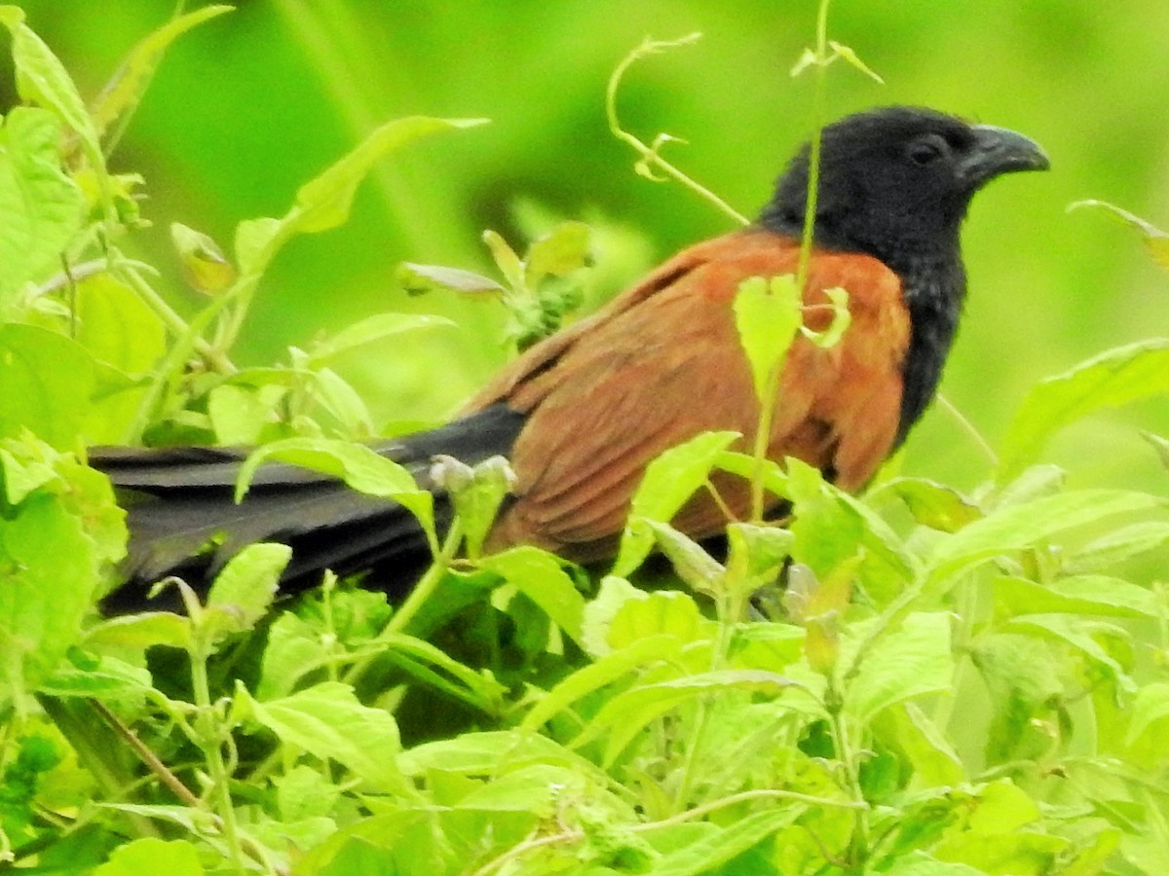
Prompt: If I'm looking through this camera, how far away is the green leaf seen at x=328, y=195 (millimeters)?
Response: 670mm.

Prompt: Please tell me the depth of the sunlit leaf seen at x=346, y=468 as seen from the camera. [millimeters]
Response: 621mm.

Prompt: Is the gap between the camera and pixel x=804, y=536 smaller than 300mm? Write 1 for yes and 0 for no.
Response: 0

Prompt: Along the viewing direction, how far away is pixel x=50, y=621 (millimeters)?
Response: 582mm.

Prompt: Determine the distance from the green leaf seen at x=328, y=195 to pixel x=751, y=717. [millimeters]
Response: 180mm.

